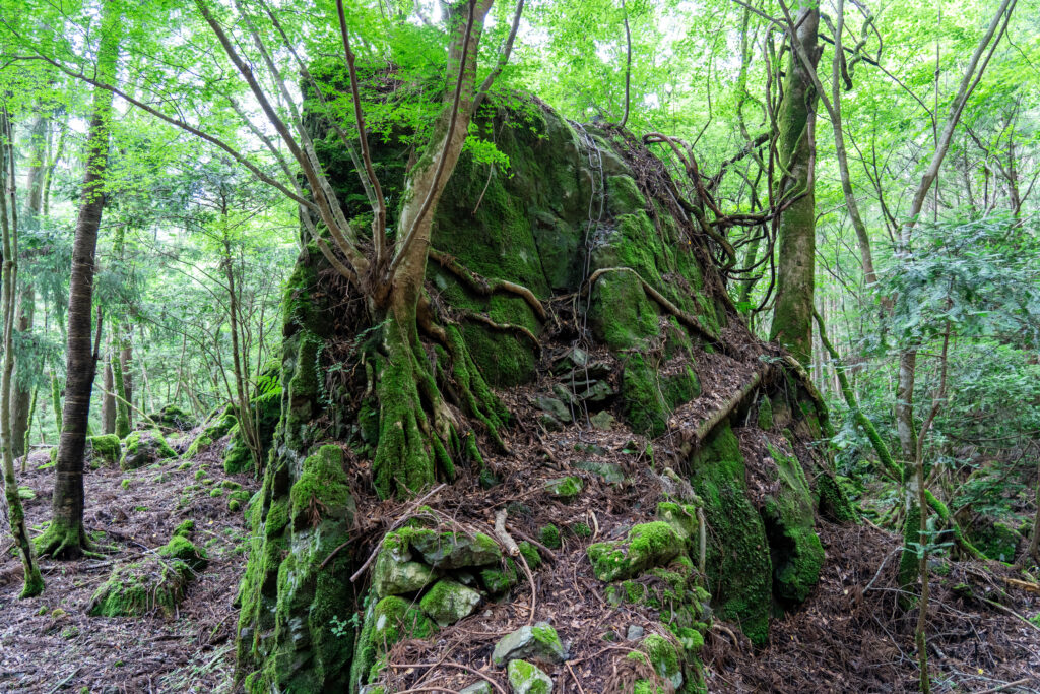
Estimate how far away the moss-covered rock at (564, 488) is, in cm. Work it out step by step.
Edge pixels: (545, 491), (583, 483)
Physical size: about 35.4 cm
Size in pixels = sqrt((583 - 545)^2 + (491 - 483)^2) = 39 px
Focal length: about 480 px
Distance from the camera = focal length * physical size / size in pixels = 480 * 35.4 / 39 = 435.7 cm
